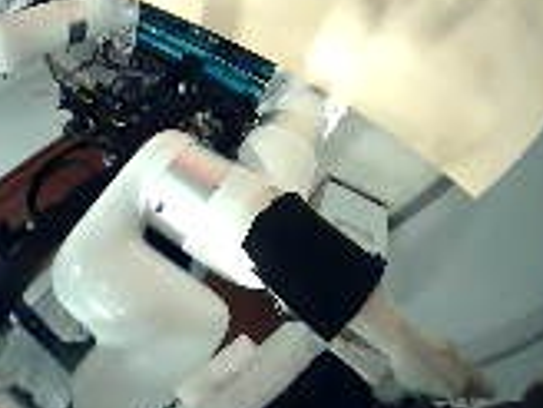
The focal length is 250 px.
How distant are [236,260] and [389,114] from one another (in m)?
0.304

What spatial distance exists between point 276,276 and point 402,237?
1326 millimetres

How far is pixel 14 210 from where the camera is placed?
1.000 m

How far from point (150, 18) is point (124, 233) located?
0.465m

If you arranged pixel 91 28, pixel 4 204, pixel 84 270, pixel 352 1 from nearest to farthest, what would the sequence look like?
pixel 84 270
pixel 352 1
pixel 91 28
pixel 4 204

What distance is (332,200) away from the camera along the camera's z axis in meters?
1.259

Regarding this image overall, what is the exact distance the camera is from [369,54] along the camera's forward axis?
0.973 ft

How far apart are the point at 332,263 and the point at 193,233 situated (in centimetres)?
10.5

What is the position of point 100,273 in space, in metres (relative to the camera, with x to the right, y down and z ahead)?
(-0.113, 0.056, 0.151)

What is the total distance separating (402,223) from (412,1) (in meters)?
1.279

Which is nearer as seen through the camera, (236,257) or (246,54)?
(236,257)

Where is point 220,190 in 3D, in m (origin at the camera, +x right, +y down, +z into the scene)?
(-0.039, -0.009, 0.194)

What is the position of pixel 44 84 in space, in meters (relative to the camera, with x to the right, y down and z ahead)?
(-1.819, -0.867, 1.303)

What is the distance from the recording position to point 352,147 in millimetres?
1191

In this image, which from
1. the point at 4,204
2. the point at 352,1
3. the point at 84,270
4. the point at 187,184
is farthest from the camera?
the point at 4,204

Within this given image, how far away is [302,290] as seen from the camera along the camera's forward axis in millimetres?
157

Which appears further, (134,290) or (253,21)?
(253,21)

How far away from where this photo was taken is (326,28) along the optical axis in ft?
0.935

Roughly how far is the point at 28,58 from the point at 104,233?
1.174ft

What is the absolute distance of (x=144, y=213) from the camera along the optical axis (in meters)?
0.200

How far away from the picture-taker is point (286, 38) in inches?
12.15

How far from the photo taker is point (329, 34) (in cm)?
29.1

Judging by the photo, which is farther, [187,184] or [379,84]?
[379,84]
